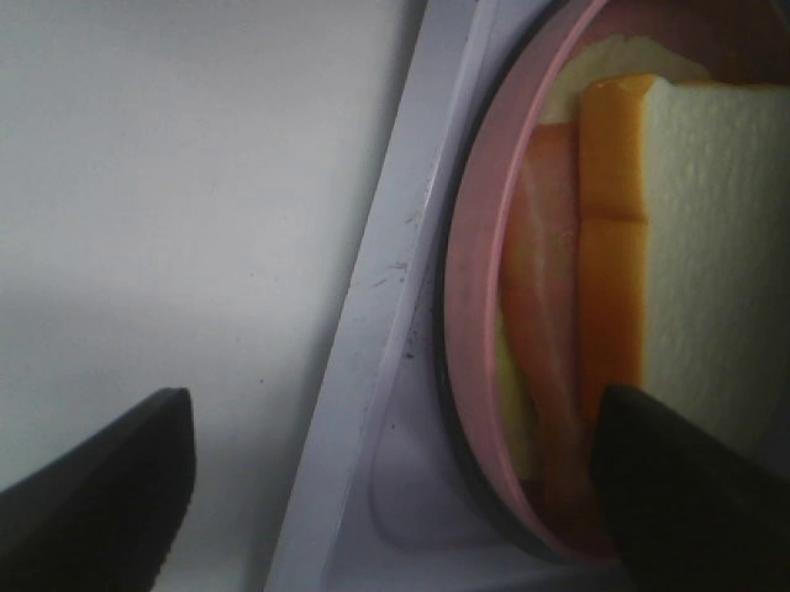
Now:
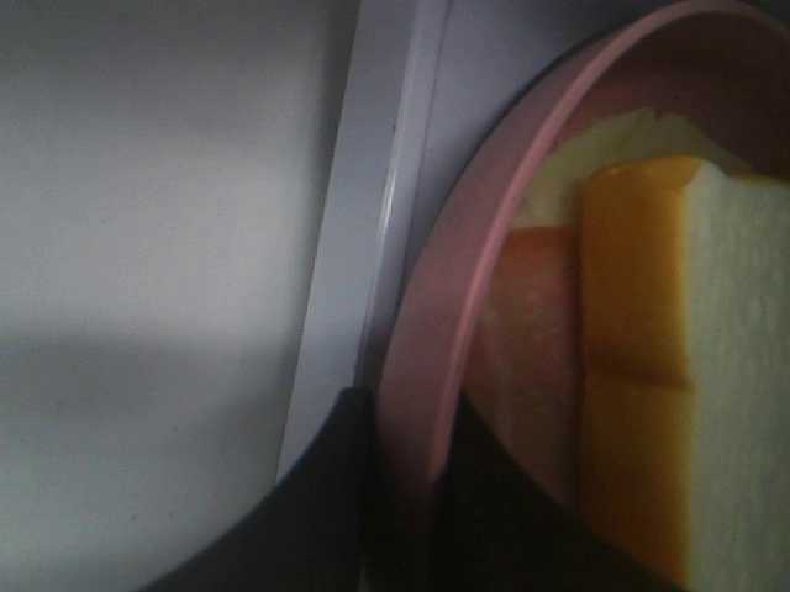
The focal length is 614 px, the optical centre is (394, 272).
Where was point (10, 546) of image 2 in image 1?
[168, 275]
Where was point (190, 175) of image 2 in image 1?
[308, 27]
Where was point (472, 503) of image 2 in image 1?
on the gripper
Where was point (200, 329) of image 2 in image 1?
[304, 148]
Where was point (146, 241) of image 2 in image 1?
[274, 71]
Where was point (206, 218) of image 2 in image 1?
[316, 63]
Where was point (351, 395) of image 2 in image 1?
on the gripper
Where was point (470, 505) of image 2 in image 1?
on the gripper
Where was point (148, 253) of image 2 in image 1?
[275, 81]
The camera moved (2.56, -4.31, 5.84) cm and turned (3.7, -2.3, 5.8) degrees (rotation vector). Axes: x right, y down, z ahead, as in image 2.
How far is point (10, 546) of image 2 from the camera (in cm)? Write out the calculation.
In image 1: (168, 275)
Lens distortion: small
Corrected for the turn = (168, 275) rotated by (-3.7, 2.3, -5.8) degrees = (198, 336)
Shift in y = 336 - 546 = -210 px
Pixels from centre = 336 - 272 = 64 px
Depth = (focal length * move down - pixels from centre * move ahead) / shift = (614 * (-4.31) - 64 * 5.84) / (-210) = (-2646.34 - 373.76) / (-210) = -3020.1 / (-210) = 14.4 cm
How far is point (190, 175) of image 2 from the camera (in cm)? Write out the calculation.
In image 1: (308, 27)
Lens distortion: small
Corrected for the turn = (308, 27) rotated by (-3.7, 2.3, -5.8) degrees = (313, 81)
Shift in x = 313 - 190 = 123 px
Pixels from centre = 313 - 394 = -81 px
Depth = (focal length * move right - pixels from centre * move ahead) / shift = (614 * 2.56 - (-81) * 5.84) / 123 = (1571.84 - (-473.04)) / 123 = 2044.88 / 123 = 16.6 cm
